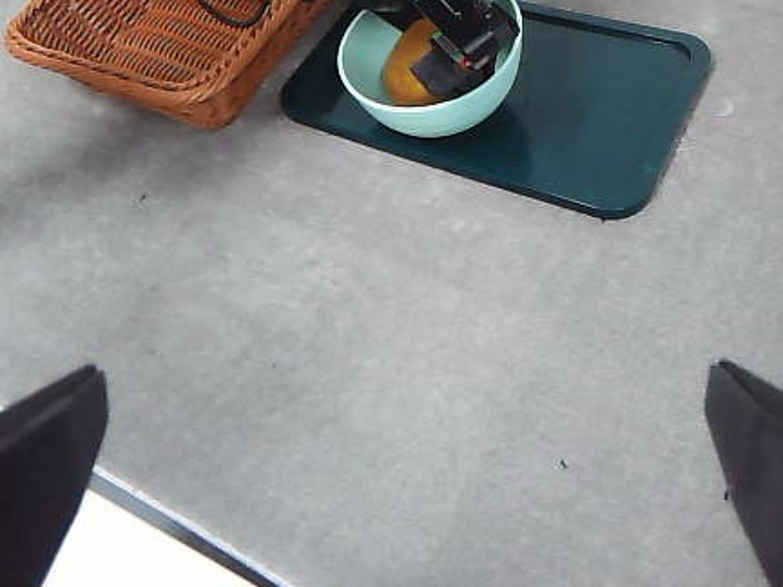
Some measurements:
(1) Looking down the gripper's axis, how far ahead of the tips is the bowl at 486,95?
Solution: ~373 mm
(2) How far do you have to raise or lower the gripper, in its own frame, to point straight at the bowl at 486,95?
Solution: 50 mm down
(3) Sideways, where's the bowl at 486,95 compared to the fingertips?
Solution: 48 mm to the right
